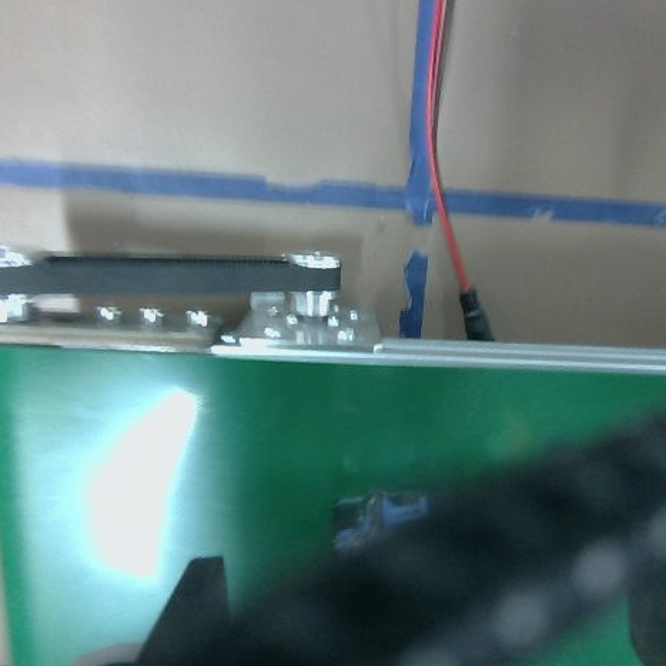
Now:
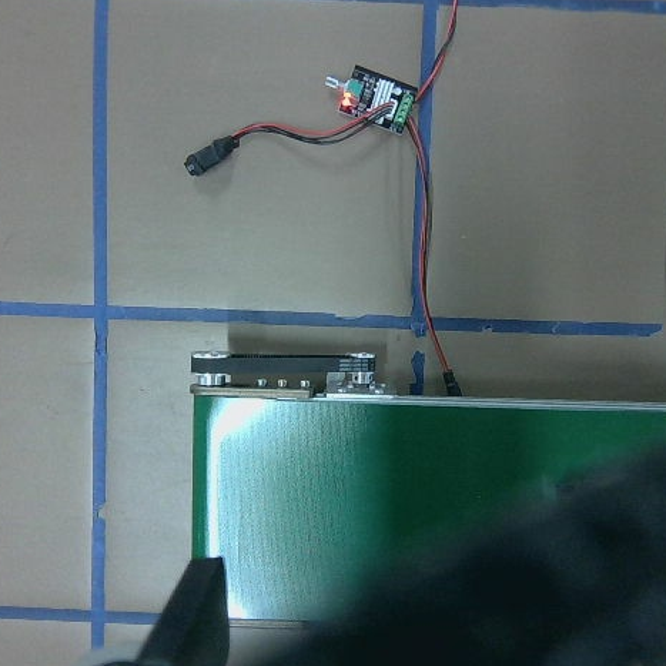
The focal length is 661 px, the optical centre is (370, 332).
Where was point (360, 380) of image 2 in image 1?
[310, 307]
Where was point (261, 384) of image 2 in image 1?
[110, 318]
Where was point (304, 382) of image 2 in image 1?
[196, 316]
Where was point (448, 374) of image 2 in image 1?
[469, 295]
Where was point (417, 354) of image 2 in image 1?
[415, 257]
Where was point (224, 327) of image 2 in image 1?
[55, 197]
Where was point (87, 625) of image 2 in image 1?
out of view
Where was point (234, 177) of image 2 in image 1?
out of view
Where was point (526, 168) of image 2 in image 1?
out of view
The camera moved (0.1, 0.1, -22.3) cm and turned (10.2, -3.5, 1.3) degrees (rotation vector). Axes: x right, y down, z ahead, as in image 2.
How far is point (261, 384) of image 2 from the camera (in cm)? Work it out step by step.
Match in image 1: (110, 318)
Lens distortion: small
With the camera's turn undone = (110, 318) rotated by (-10.2, 3.5, -1.3) degrees = (154, 441)
Disparity in x = 154 - 261 = -107 px
Pixels from centre = 154 - 370 = -216 px
Depth = (focal length * move right - pixels from centre * move ahead) / disparity = (661 * 0.1 - (-216) * (-22.3)) / (-107) = (66.1 - 4816.8) / (-107) = -4750.7 / (-107) = 44.4 cm
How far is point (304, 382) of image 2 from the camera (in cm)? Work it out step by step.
Match in image 1: (196, 316)
Lens distortion: small
With the camera's turn undone = (196, 316) rotated by (-10.2, 3.5, -1.3) degrees = (238, 437)
Disparity in x = 238 - 304 = -66 px
Pixels from centre = 238 - 370 = -132 px
Depth = (focal length * move right - pixels from centre * move ahead) / disparity = (661 * 0.1 - (-132) * (-22.3)) / (-66) = (66.1 - 2943.6) / (-66) = -2877.5 / (-66) = 43.6 cm
